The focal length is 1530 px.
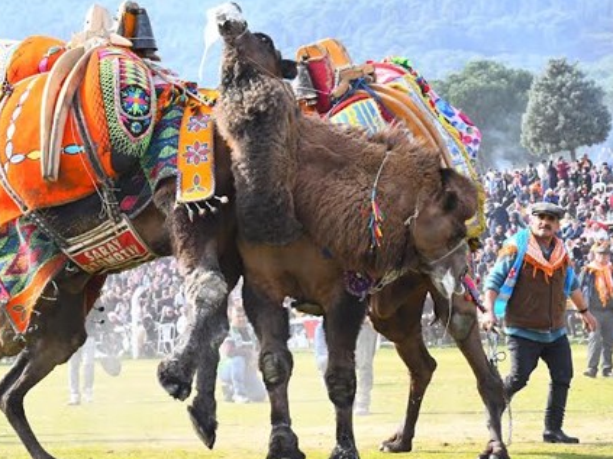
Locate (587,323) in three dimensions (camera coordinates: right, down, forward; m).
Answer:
(2.92, 0.98, 15.97)

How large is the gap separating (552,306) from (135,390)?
1348cm

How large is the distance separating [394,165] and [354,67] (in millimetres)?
1848

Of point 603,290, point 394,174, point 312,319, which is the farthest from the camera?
point 312,319

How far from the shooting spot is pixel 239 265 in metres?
11.6

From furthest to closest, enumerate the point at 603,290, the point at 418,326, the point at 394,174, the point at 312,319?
the point at 312,319 > the point at 603,290 > the point at 418,326 > the point at 394,174

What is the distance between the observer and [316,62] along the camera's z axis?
12.6m

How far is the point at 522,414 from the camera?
17.7 m

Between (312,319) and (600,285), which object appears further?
(312,319)

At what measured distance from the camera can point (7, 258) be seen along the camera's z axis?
39.3 feet

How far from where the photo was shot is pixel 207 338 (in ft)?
34.7

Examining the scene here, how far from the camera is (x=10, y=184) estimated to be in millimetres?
11584

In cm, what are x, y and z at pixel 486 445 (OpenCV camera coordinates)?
(153, 184, 1307)

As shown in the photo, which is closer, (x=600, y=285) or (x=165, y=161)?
(x=165, y=161)

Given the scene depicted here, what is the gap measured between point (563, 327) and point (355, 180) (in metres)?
4.45

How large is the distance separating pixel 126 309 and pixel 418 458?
118ft

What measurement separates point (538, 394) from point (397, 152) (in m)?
10.8

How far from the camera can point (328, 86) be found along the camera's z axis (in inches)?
496

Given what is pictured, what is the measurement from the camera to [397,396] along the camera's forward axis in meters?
22.4

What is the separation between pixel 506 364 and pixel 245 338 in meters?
4.80

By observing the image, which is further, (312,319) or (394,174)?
(312,319)

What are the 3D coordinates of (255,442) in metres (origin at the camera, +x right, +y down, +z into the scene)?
(-0.48, 2.03, 14.56)

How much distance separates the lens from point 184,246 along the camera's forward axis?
1088cm
